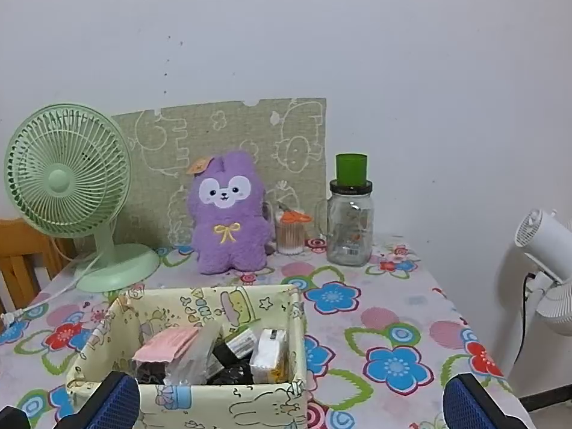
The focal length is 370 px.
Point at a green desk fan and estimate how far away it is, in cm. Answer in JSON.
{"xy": [67, 158], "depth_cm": 45.4}
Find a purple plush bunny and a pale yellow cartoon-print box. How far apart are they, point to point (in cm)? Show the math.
Purple plush bunny: at (231, 234), depth: about 61.1 cm
Pale yellow cartoon-print box: at (184, 422), depth: about 26.3 cm
Gap in the image plane: about 17.7 cm
Depth gap = 61.1 - 26.3 = 34.8 cm
Total distance = sqrt(gap in the image plane^2 + depth gap^2) = sqrt(17.7^2 + 34.8^2) = 39.0 cm
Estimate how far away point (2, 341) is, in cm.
44.9
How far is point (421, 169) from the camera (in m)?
0.709
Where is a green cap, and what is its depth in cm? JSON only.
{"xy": [351, 166], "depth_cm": 57.4}
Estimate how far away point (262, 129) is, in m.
0.664
